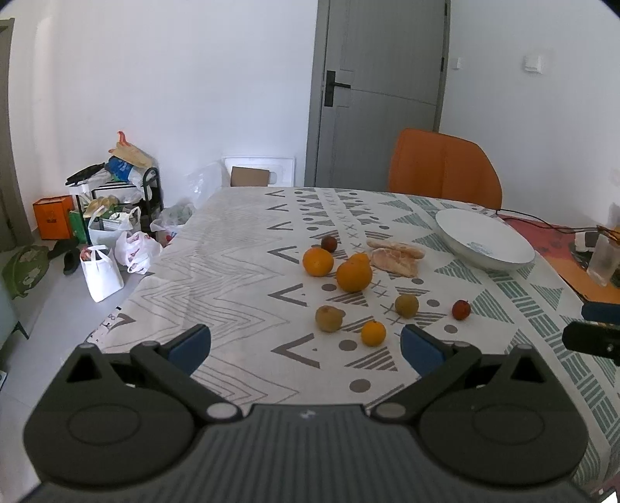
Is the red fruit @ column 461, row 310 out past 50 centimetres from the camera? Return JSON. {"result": false}
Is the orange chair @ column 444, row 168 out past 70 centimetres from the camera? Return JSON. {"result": true}
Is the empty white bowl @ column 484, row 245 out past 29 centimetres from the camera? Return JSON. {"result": true}
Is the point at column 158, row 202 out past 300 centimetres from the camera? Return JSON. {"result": false}
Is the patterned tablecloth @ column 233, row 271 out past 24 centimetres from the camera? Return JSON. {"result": true}
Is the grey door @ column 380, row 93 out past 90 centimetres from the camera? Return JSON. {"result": true}
